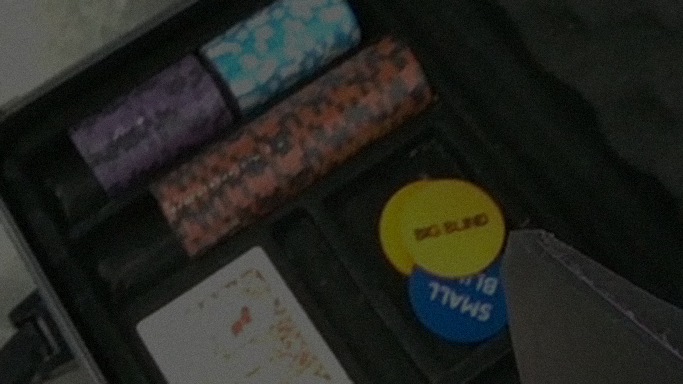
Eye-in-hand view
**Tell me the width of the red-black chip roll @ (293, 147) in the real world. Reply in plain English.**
The breadth of the red-black chip roll @ (293, 147) is about 3.9 centimeters.

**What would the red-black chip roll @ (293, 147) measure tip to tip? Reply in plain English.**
The true length of the red-black chip roll @ (293, 147), not its pixel size, is 13.3 centimeters.

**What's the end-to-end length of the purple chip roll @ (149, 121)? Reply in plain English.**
Taking its longest dimension, the purple chip roll @ (149, 121) measures about 6.9 centimeters.

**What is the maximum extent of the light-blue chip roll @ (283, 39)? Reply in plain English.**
The estimated length of the light-blue chip roll @ (283, 39) is 7.0 centimeters.

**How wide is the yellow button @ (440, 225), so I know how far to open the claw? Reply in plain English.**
To grasp the yellow button @ (440, 225), the gripper must open about 4.7 centimeters.

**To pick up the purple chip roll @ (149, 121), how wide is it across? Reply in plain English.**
Measured across, the purple chip roll @ (149, 121) comes to 3.8 centimeters.

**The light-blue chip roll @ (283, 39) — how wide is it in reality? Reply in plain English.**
To fit around the light-blue chip roll @ (283, 39), the fingers should spread 4.0 centimeters.

